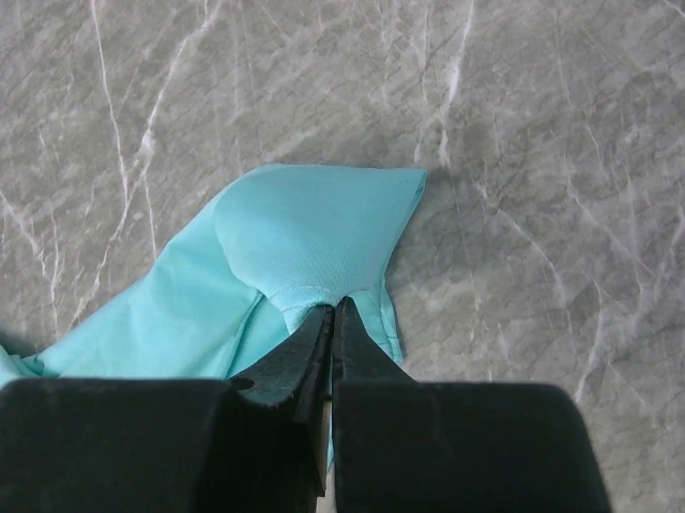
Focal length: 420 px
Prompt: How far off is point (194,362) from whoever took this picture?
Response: 29.0 cm

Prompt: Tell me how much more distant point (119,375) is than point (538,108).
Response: 7.7 cm

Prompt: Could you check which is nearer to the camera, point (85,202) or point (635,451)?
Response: Point (635,451)

